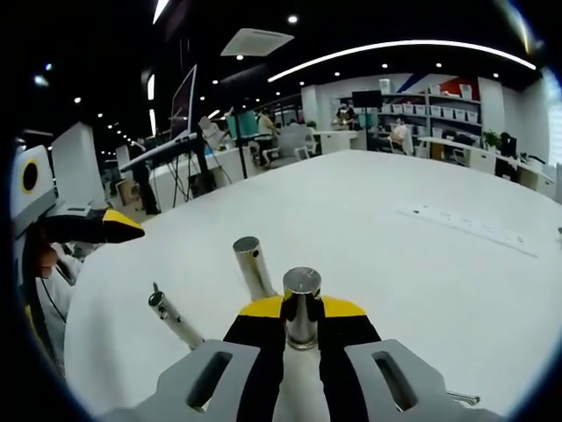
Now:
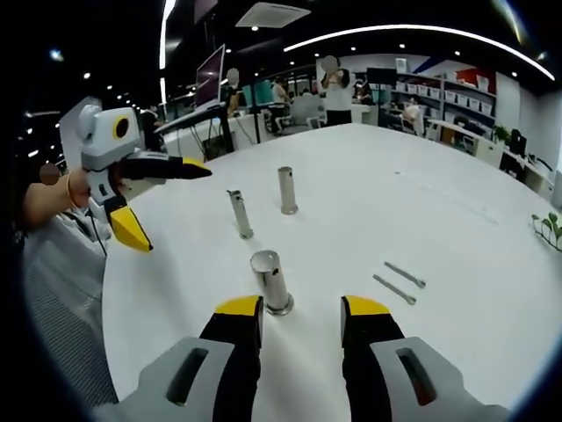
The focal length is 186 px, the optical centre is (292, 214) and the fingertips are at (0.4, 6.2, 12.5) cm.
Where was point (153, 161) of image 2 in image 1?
[72, 218]
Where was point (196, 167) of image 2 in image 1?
[122, 225]
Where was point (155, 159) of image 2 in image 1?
[74, 215]
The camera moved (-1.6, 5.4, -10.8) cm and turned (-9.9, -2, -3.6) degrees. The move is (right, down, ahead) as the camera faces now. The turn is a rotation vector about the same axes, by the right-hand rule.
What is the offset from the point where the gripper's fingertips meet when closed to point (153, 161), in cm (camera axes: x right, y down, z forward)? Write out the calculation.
In image 1: (72, 218)
Lens distortion: too large to triangulate
Depth ≈ 18.6 cm
Right of the camera ≈ -18.3 cm
Down from the camera ≈ -7.0 cm
Offset = (right, down, depth) - fingertips = (-18.3, -7.0, 18.6) - (0.4, 6.2, 12.5) = (-18.7, -13.2, 6.1) cm
Between the fingers? no
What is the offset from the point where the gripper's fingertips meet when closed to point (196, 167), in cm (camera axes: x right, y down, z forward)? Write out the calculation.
In image 1: (122, 225)
Lens distortion: too large to triangulate
Depth ≈ 22.2 cm
Right of the camera ≈ -13.0 cm
Down from the camera ≈ -6.4 cm
Offset = (right, down, depth) - fingertips = (-13.0, -6.4, 22.2) - (0.4, 6.2, 12.5) = (-13.4, -12.6, 9.7) cm
Between the fingers? no
